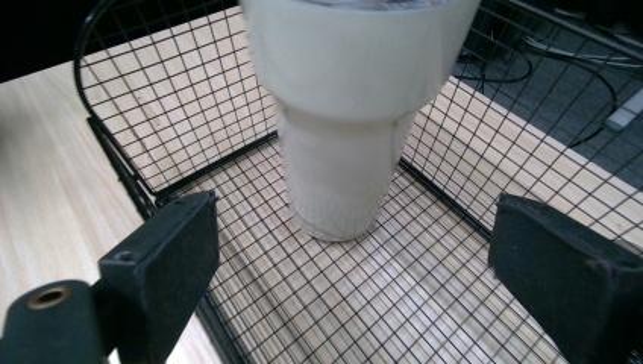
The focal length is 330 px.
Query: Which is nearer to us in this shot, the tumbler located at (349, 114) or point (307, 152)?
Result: The tumbler located at (349, 114), I think.
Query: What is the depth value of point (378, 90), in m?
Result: Estimated at 0.12 m.
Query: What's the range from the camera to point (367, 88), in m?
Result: Approximately 0.12 m.
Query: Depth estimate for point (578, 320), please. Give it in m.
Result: Roughly 0.06 m from the viewpoint.
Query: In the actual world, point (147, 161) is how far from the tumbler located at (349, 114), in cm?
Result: Roughly 25 cm in a straight line.
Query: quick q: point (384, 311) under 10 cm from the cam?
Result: no
